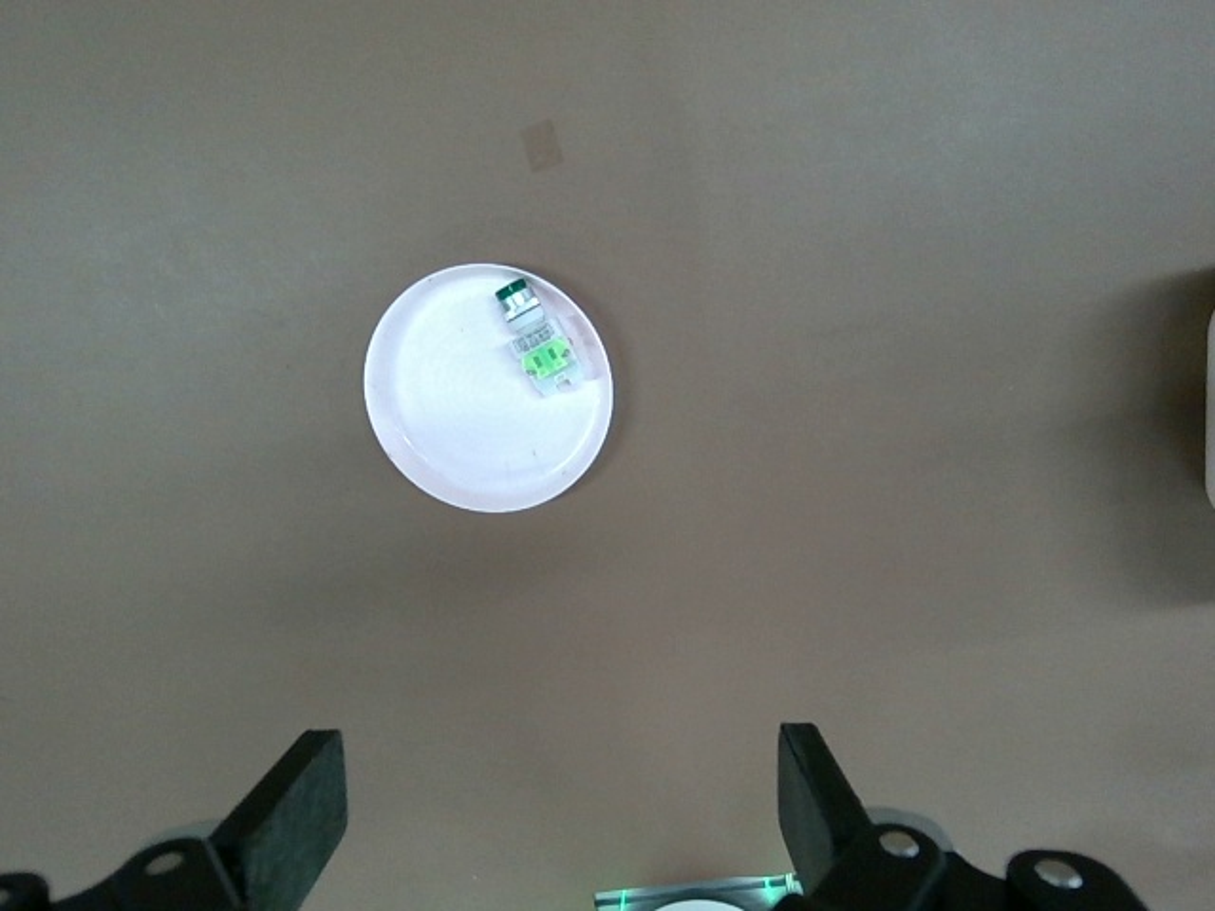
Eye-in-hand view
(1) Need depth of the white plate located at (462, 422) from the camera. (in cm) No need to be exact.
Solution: About 56cm
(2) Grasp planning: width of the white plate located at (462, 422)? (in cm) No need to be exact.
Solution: About 18cm
